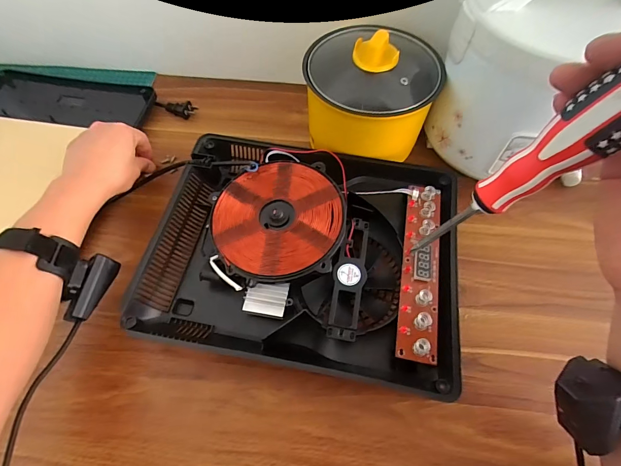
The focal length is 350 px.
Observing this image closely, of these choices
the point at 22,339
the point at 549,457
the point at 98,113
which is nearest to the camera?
the point at 22,339

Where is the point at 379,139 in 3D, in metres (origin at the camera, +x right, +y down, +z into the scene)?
(0.097, -0.132, 0.489)

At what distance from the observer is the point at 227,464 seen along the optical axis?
327 millimetres

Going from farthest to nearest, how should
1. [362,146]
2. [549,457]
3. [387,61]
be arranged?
[362,146], [387,61], [549,457]

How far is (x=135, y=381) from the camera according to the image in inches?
14.41

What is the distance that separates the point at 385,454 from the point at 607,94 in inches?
13.15

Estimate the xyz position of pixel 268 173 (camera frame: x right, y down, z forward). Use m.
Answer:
(-0.053, -0.074, 0.435)

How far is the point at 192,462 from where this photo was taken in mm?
330

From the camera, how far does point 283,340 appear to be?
370 millimetres

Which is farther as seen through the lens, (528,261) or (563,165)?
(528,261)

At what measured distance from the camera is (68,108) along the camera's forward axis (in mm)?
558

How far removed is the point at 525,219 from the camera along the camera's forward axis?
476mm

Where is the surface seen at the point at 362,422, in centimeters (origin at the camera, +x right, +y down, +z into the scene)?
(5.2, 18.9, 34.5)

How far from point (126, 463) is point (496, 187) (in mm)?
402

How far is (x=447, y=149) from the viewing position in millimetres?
477

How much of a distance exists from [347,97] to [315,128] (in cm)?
6.1

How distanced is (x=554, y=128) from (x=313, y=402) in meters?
0.312

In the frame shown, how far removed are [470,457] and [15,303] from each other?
1.421ft

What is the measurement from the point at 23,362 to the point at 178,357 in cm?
13.6

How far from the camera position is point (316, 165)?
438mm

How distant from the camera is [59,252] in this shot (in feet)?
1.048

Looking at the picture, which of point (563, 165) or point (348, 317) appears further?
point (348, 317)

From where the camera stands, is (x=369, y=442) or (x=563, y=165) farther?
(x=369, y=442)
